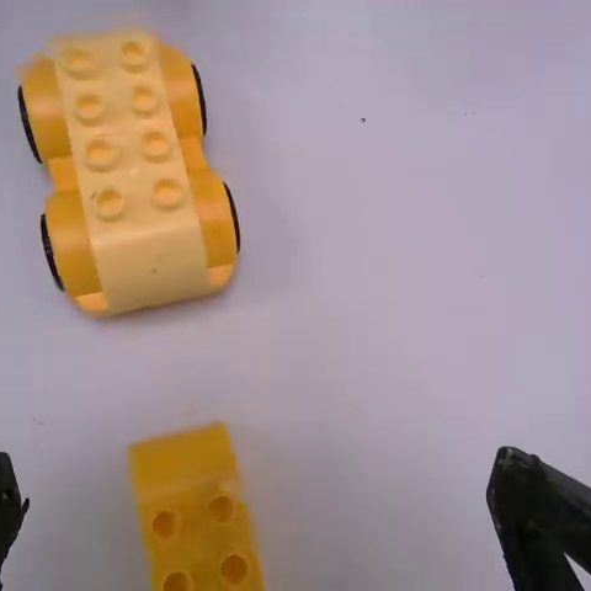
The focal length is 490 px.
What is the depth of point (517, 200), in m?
0.207
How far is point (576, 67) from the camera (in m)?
0.232
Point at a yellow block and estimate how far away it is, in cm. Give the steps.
Pixel: (195, 510)
Opposite edges: (140, 526), (247, 505)
Size in pixels = √((247 - 140)² + (526 - 505)²) = 109 px
Physical size ≈ 3.0 cm
Depth = focal length × physical size / size in pixels = 490 × 3.0 / 109 = 13.5 cm
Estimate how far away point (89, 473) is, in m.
0.156
